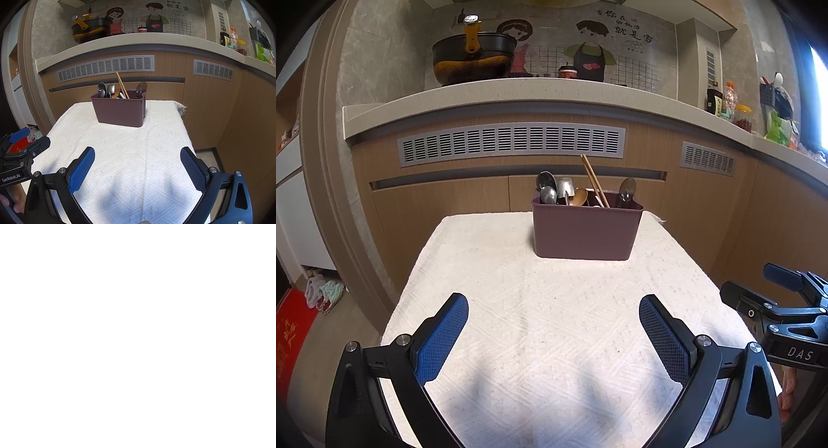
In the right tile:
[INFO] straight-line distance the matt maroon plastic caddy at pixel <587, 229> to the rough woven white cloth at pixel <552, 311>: 14.2 centimetres
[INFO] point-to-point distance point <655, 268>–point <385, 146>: 70.2 centimetres
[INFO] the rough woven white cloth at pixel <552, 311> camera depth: 27.5 centimetres
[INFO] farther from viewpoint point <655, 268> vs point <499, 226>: point <499, 226>
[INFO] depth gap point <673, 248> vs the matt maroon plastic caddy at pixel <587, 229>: 6.5 centimetres
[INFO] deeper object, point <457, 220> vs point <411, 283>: point <457, 220>
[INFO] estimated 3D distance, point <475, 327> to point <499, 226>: 26.7 centimetres
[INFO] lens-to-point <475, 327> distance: 24.2 centimetres
